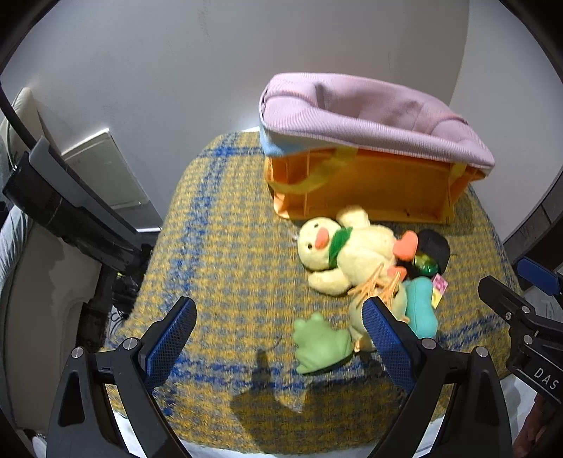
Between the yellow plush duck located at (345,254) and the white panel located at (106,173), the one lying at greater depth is the white panel.
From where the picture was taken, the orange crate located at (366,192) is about 249 millimetres away.
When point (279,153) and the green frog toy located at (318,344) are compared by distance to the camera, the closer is the green frog toy located at (318,344).
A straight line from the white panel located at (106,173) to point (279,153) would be 674 millimetres long.
